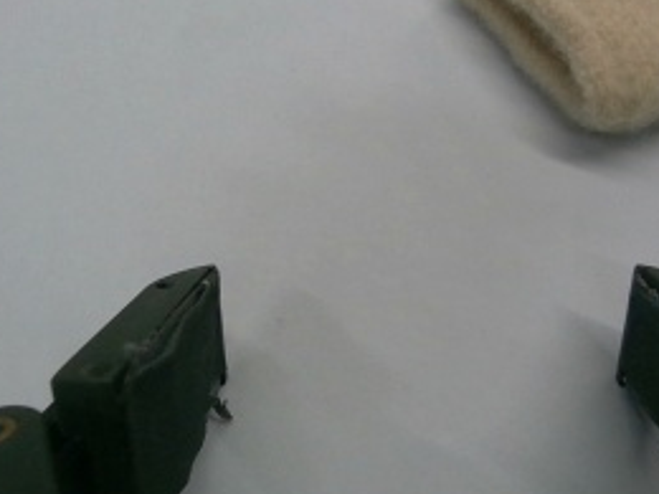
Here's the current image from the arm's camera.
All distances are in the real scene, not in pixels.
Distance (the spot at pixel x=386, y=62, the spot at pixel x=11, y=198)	10 centimetres
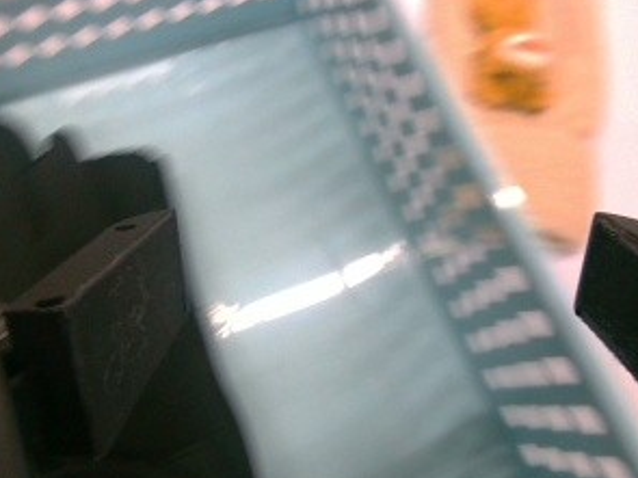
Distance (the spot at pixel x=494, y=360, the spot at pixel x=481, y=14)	17 centimetres
